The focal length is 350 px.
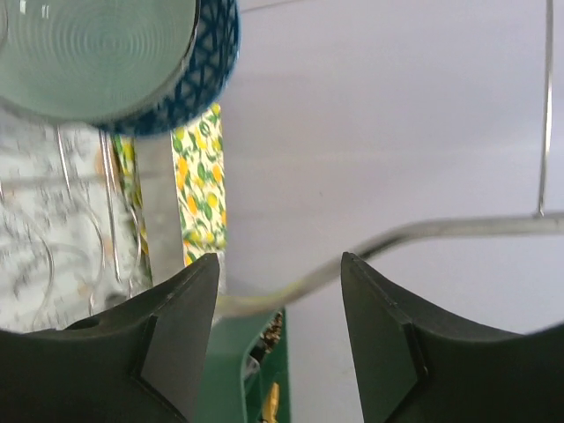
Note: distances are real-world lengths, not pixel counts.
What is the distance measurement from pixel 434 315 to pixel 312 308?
0.510 metres

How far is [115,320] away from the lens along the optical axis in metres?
0.076

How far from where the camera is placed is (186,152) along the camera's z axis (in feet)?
1.305

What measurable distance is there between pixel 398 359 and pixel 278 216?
0.495 m

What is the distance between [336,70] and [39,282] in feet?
1.560

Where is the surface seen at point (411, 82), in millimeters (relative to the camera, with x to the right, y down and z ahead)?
(194, -199, 514)

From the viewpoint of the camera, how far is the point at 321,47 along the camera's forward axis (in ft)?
1.755

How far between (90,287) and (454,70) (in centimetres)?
53.7

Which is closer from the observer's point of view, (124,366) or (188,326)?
(124,366)

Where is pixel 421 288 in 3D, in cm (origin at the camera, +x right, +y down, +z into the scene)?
(21.6, 11.4, 53.5)

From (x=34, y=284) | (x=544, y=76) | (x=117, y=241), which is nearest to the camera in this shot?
(x=34, y=284)

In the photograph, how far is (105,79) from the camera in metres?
0.166

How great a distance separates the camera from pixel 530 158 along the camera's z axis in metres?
0.493

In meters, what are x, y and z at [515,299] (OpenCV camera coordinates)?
(0.346, 0.125, 0.509)

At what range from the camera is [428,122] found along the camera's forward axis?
1.686 feet

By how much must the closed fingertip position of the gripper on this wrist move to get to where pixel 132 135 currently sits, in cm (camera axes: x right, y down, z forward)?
(-8.0, -6.3, 3.7)

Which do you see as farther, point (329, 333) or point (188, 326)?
point (329, 333)

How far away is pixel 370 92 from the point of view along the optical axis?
52.6 centimetres

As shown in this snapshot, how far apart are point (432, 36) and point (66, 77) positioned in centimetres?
50.9

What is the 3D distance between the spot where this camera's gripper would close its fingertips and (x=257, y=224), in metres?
0.427

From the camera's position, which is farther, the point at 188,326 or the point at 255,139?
the point at 255,139

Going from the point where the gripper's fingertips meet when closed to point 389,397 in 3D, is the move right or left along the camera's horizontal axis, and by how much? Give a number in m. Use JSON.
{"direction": "right", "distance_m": 0.026}

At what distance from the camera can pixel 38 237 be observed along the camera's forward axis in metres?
0.226

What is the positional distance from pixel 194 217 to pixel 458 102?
0.412 m

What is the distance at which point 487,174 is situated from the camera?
0.505 metres

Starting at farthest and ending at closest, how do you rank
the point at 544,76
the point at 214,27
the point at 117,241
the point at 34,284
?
the point at 544,76
the point at 117,241
the point at 34,284
the point at 214,27

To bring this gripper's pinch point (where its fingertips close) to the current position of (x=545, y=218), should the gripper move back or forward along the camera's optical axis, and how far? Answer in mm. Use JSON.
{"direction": "forward", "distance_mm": 58}
